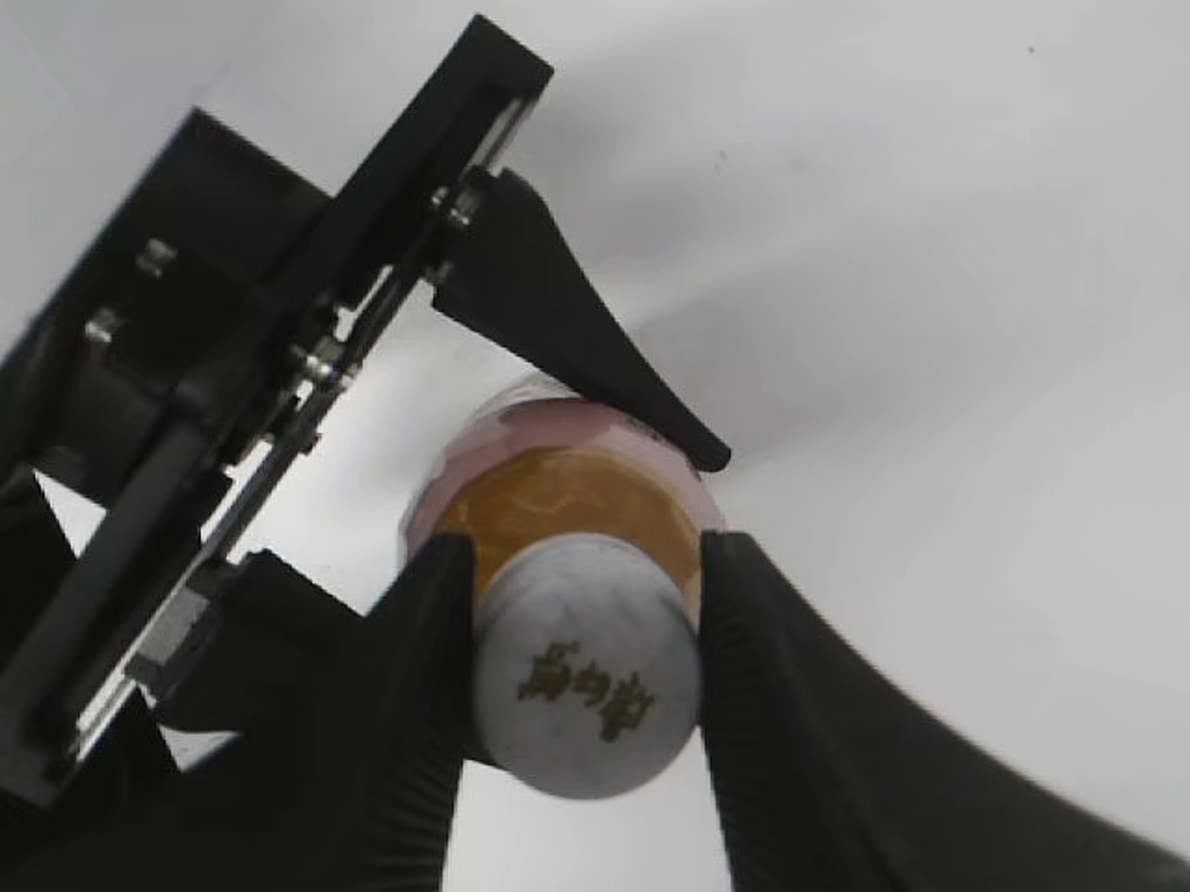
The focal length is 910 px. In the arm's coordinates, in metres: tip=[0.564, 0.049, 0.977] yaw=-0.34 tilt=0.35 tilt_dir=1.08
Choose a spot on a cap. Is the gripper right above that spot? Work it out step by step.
Cap: at (590, 664)
Going straight down, the gripper lands at: (590, 602)
Error right in the image ≈ -0.001 m
Error up in the image ≈ -0.004 m
Image right, in the arm's axes = (cos(yaw), sin(yaw)) = (cos(-0.34), sin(-0.34)) = (0.943, -0.333)
Image up, in the arm's axes = (-sin(yaw), cos(yaw)) = (0.333, 0.943)
Move = error right × image right + error up × image up = -0.001 × (0.943, -0.333) + (-0.004) × (0.333, 0.943) = (-0.002, -0.003) m
Target = tip + move = (0.564, 0.049) + (-0.002, -0.003) = (0.562, 0.046) m
Length of the move = √((-0.002)² + (-0.003)²) = 0.004 m
Lined up (within 0.02 m)? 0.004 < 0.02, so yes
